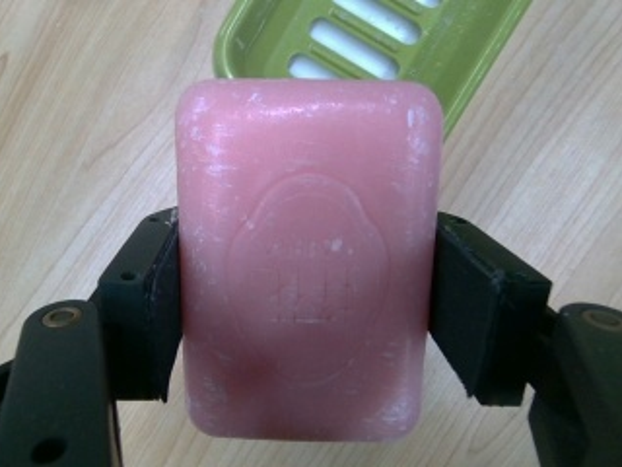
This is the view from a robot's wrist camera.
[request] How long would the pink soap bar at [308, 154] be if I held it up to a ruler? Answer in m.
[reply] 0.067 meters
